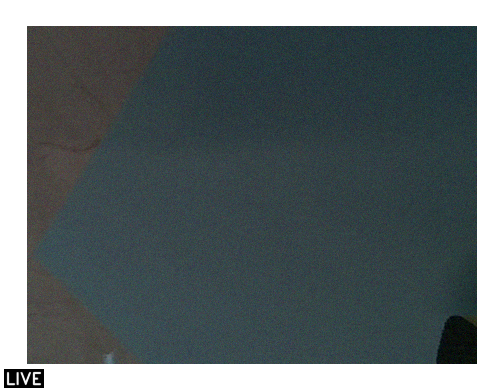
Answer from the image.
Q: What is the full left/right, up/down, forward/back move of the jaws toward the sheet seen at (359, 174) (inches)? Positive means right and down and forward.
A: 1.2, -1.1, 0.8
